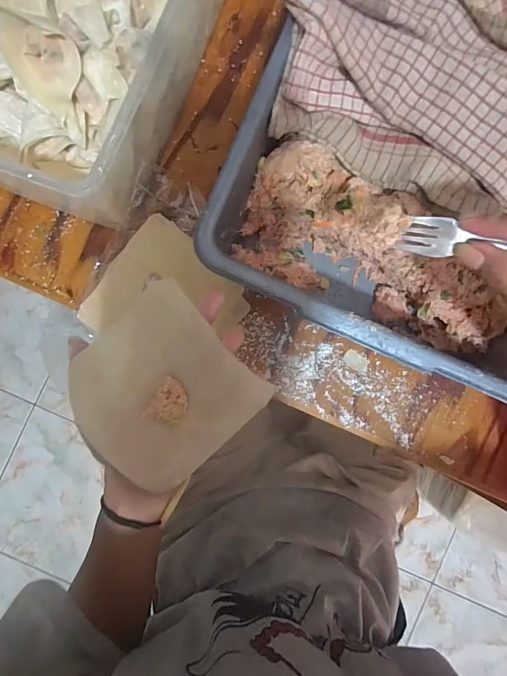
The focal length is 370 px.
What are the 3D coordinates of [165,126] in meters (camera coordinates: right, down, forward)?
(-0.091, -0.217, 0.389)

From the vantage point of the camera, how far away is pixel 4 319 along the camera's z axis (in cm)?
100.9

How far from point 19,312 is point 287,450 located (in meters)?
0.874

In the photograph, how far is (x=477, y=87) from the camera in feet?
1.004

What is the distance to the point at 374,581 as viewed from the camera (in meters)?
0.401

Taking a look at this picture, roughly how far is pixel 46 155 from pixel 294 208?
9.52 inches

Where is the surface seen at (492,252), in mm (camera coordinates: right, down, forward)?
(140, -50, 225)

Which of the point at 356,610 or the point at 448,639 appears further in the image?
the point at 448,639

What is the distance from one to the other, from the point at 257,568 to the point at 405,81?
0.471 m

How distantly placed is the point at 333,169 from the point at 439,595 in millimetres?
1188

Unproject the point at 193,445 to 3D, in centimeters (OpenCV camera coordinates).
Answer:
(-4.6, 8.2, 27.9)

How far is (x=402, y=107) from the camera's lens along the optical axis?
32.0 centimetres

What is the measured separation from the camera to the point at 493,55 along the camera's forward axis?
0.335 m

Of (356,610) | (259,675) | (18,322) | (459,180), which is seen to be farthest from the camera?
(18,322)

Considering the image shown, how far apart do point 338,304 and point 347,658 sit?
319 mm

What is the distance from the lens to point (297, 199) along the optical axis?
34.2 centimetres

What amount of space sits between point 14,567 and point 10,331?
26.24 inches

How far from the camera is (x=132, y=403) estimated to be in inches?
10.86

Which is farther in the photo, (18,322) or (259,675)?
(18,322)

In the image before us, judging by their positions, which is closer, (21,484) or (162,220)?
(162,220)

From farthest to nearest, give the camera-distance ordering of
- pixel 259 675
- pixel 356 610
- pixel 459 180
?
1. pixel 356 610
2. pixel 459 180
3. pixel 259 675

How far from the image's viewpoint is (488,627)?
1.024 m

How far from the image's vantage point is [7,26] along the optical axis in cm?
28.4
